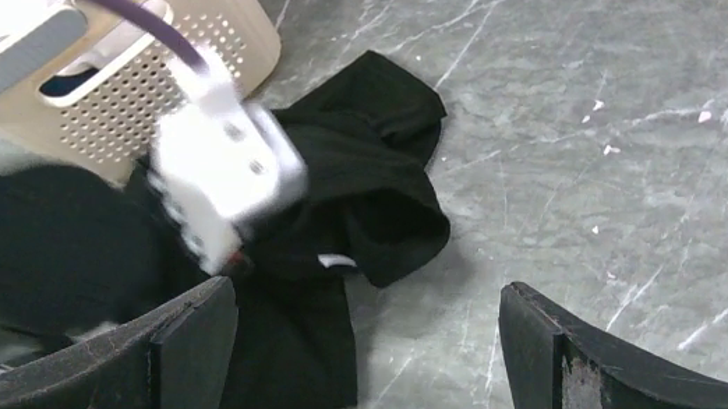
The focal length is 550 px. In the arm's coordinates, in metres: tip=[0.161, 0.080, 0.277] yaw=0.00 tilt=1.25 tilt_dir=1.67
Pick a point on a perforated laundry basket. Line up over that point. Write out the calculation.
Perforated laundry basket: at (96, 129)
Where the gripper would land: (490, 372)
Gap right in the image ~ -0.302 m
Gap up in the image ~ 0.193 m
Image right, in the arm's axes = (cos(yaw), sin(yaw)) = (cos(0.00), sin(0.00)) = (1.000, 0.000)
Image up, in the arm's axes = (-sin(yaw), cos(yaw)) = (0.000, 1.000)
Move = gap right * image right + gap up * image up = -0.302 * (1.000, 0.000) + 0.193 * (0.000, 1.000) = (-0.302, 0.193) m
Target = tip + move = (0.161, 0.080) + (-0.302, 0.193) = (-0.141, 0.273) m
Length of the move = sqrt((-0.302)**2 + 0.193**2) = 0.358 m
Lined up before the move (within 0.02 m)? 0.358 >= 0.02, so no
